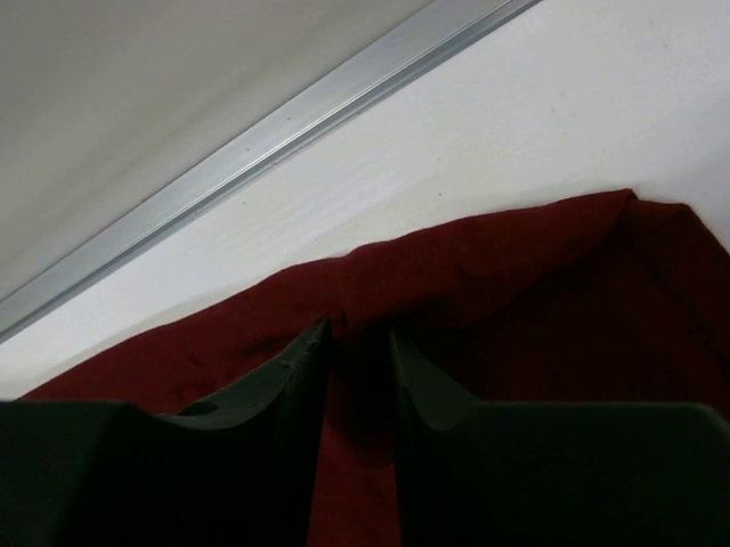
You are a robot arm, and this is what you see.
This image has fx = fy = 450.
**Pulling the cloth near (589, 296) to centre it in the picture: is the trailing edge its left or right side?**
Right.

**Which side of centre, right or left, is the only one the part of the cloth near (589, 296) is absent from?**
Left.

